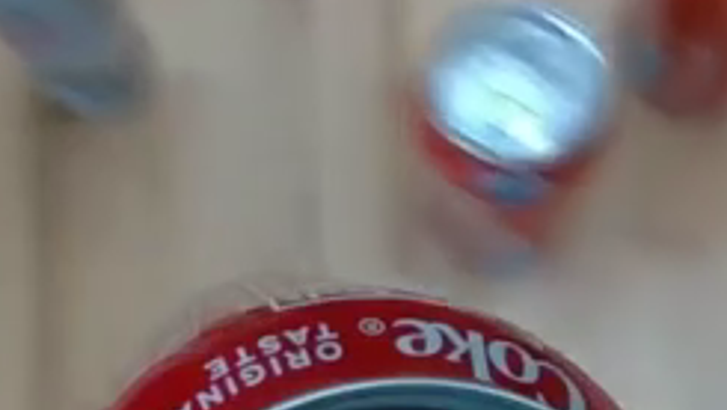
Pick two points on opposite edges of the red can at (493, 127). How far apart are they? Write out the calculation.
Real span ≈ 5.9 cm
Edges: (418, 90), (586, 173)
Apparent span = √((586 - 418)² + (173 - 90)²) = 187 px
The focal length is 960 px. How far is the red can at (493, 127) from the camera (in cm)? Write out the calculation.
Distance = focal length · real span / apparent span = 960 · 5.9 / 187 = 30.3 cm
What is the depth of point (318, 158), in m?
0.43
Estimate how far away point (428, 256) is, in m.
0.41
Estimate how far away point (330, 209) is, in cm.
42.7
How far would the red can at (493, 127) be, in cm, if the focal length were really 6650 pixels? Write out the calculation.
Distance = focal length · real span / apparent span = 6650 · 5.9 / 187 = 209.8 cm
